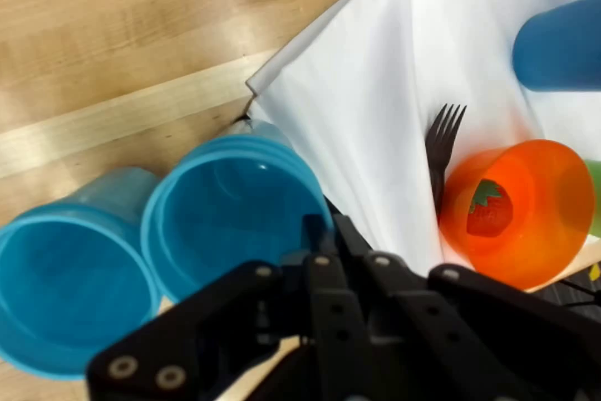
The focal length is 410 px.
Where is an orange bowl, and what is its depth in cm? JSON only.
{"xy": [540, 205], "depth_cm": 36.1}
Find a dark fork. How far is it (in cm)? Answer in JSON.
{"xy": [441, 142], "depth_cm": 33.7}
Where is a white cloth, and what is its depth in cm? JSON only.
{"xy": [346, 123], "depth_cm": 31.4}
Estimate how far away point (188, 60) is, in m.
0.284
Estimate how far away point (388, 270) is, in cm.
12.2
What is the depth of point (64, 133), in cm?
27.4
